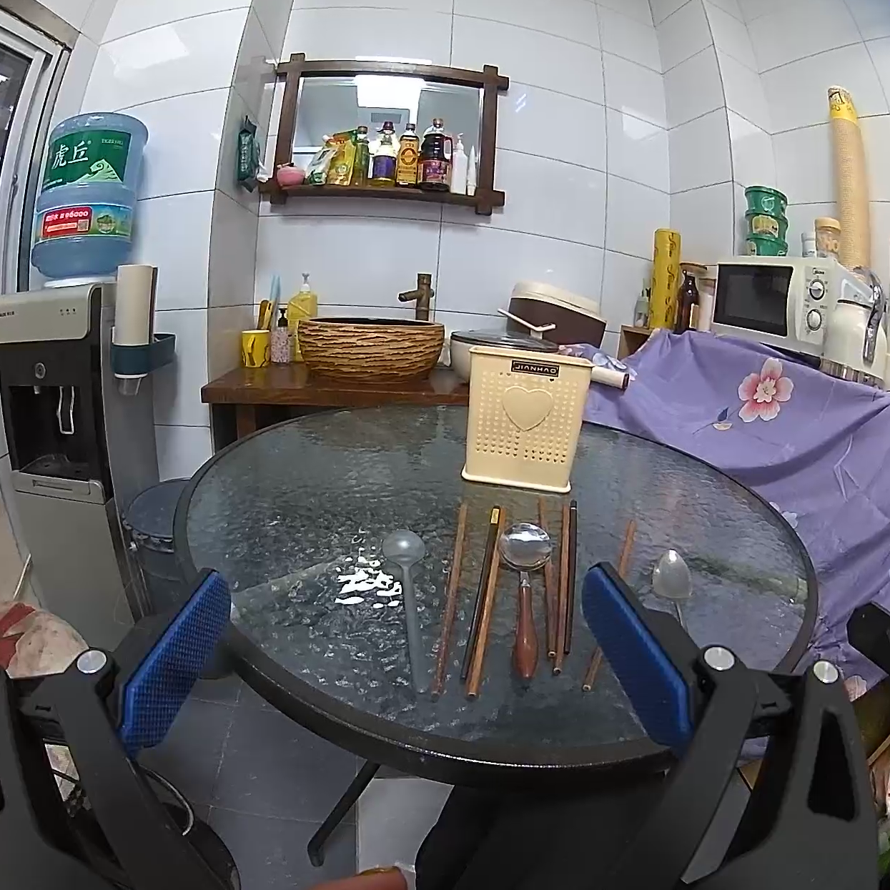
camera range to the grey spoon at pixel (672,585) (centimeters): 30.0
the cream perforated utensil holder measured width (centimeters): 13.1
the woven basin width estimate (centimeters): 14.9
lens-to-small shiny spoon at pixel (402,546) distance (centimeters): 36.1
